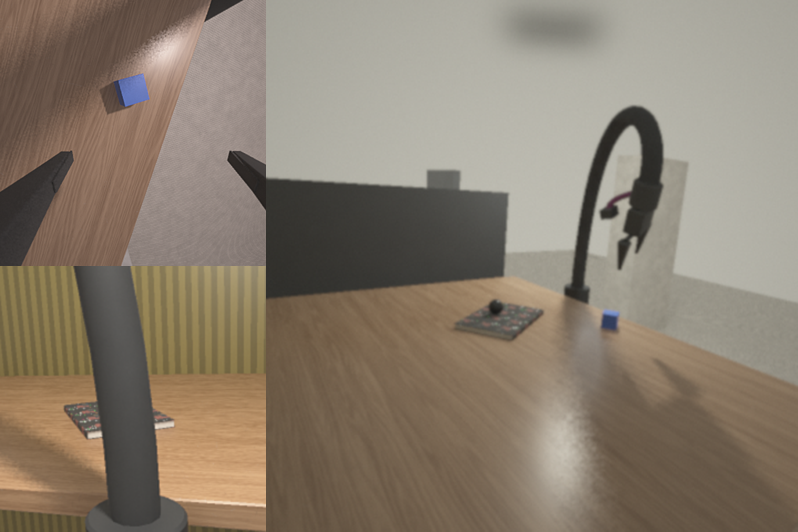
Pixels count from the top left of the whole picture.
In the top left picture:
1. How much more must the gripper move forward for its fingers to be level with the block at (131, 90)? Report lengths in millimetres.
154 millimetres
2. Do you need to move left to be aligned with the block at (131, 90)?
Yes
